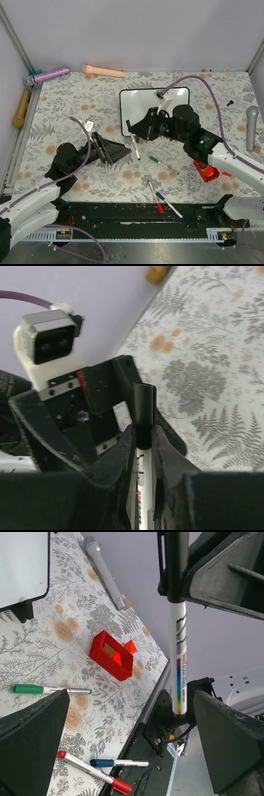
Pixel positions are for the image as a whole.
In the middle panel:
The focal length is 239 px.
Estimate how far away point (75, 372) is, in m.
0.242
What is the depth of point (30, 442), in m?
0.198
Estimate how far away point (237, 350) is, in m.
0.421
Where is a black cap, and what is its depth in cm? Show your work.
Position in the image: (143, 412)
Opposite edges: (144, 383), (144, 449)
Apparent span = 449 − 383 = 66 px
Real span ≈ 3.8 cm
Distance = focal length × real span ÷ apparent span = 239 × 3.8 ÷ 66 = 13.8 cm
